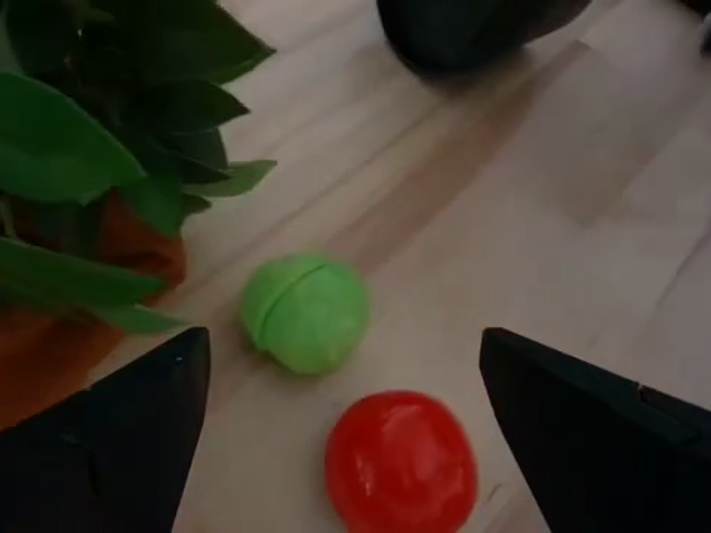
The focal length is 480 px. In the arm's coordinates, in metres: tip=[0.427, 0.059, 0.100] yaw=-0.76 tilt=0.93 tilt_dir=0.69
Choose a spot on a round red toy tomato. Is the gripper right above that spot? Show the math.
Round red toy tomato: at (400, 459)
Where the gripper would land: (292, 453)
Gap right in the image ≈ 0.032 m
Gap up in the image ≈ -0.010 m
Image right, in the arm's axes = (cos(yaw), sin(yaw)) = (cos(-0.76), sin(-0.76)) = (0.725, -0.689)
Image up, in the arm's axes = (-sin(yaw), cos(yaw)) = (0.689, 0.725)
Move = gap right * image right + gap up * image up = 0.032 * (0.725, -0.689) + (-0.010) * (0.689, 0.725) = (0.016, -0.029) m
New position = tip + move = (0.427, 0.059) + (0.016, -0.029) = (0.443, 0.030) m
Distance to move = sqrt(0.016^2 + (-0.029)^2) = 0.033 m
Lined up (within 0.02 m)? 0.033 >= 0.02, so no
